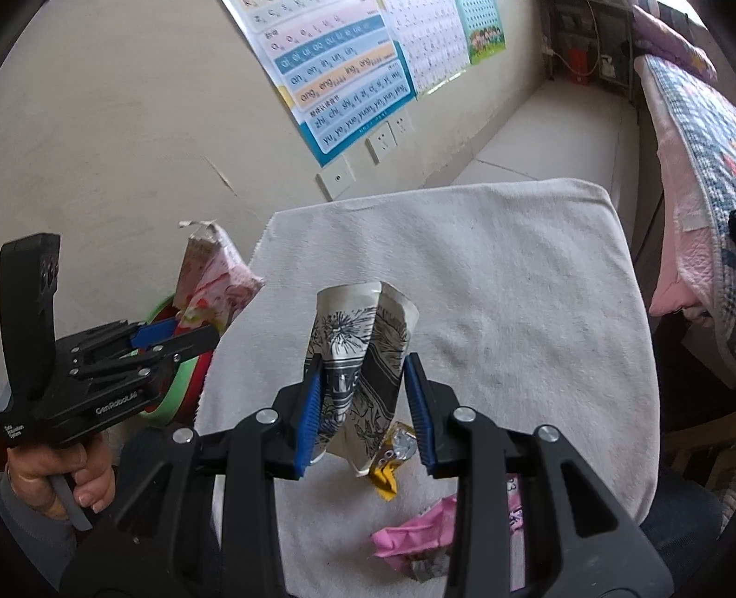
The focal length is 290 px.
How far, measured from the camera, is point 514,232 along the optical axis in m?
0.30

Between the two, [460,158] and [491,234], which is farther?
[460,158]

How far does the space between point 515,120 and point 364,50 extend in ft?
3.34

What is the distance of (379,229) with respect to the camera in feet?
1.23

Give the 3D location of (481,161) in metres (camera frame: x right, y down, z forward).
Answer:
(0.473, -0.571, 1.024)

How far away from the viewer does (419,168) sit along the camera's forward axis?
0.87 meters

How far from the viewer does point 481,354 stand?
0.25 meters

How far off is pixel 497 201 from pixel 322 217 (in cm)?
26.0

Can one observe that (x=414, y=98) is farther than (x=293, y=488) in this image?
Yes

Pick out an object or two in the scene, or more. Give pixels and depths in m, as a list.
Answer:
- wall chart (342, 76): 0.512 m
- flattened paper cup (362, 361): 0.108 m

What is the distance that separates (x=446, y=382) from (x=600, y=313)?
17.8cm

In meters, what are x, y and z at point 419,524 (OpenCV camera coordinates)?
(0.041, 0.181, 0.173)

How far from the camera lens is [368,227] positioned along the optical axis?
0.38 meters

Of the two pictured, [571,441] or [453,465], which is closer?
[453,465]

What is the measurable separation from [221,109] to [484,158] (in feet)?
3.36

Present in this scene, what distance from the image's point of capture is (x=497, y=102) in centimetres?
99.8

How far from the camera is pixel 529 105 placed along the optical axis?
1.14 meters

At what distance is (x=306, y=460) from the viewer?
0.07 m
